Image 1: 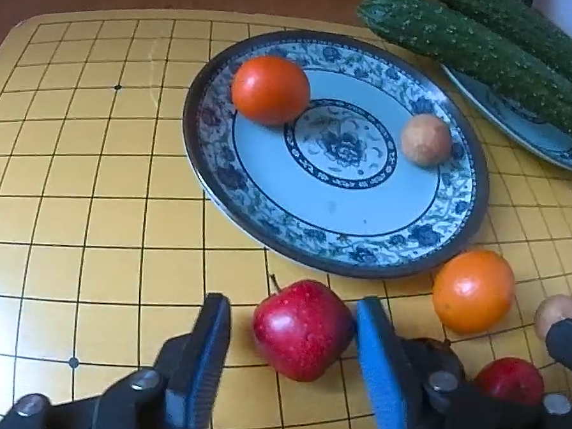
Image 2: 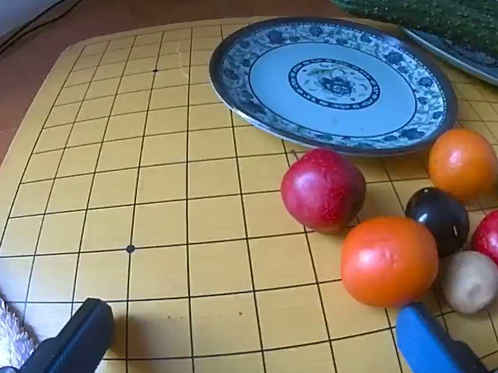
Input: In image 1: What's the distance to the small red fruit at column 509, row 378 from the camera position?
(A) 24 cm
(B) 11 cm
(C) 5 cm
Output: (B) 11 cm
